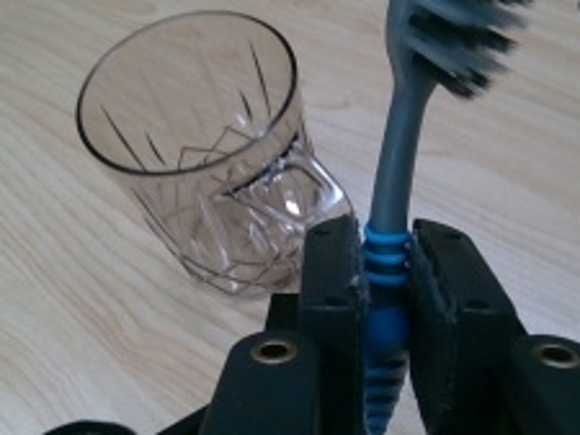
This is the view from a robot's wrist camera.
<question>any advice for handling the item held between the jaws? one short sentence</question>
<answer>Keep a gentle but firm grip on the ribbed handle and keep the bristles from touching anything dirty.</answer>
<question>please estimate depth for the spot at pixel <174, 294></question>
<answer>26.9cm.</answer>
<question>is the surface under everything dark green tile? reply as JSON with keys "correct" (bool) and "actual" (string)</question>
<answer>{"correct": false, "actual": "light, wood-grain surface"}</answer>
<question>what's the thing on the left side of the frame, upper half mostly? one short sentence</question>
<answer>It's an empty, clear drinking vessel with a cut pattern on its sides.</answer>
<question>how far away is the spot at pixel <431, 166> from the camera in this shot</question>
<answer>28.4cm.</answer>
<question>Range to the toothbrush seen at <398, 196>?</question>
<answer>9.3cm.</answer>
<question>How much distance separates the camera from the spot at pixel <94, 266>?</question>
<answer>28.7cm.</answer>
